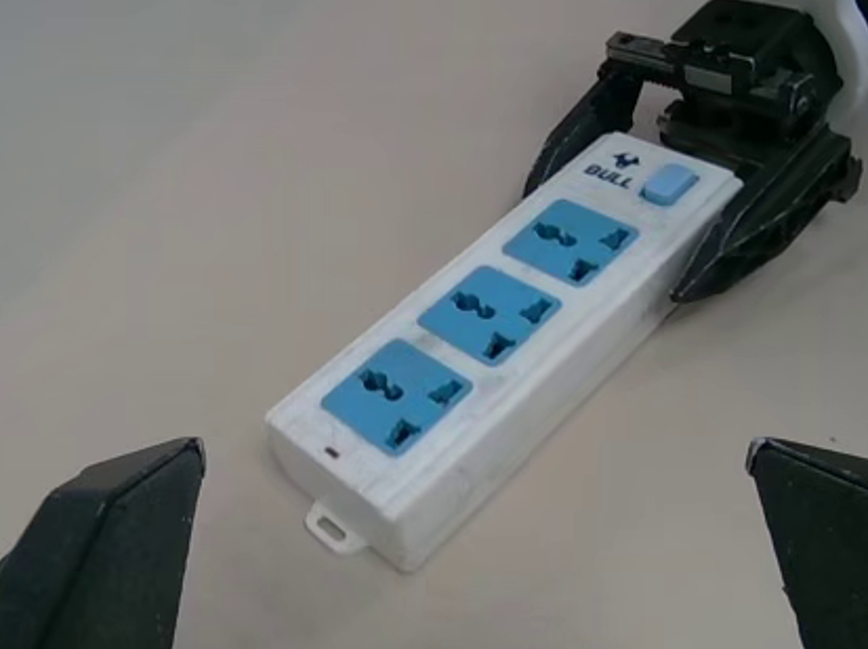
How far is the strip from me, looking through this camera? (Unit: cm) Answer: 25.6 centimeters.
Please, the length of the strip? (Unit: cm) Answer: 18.3 centimeters.
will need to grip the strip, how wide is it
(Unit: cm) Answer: 6.3 centimeters.
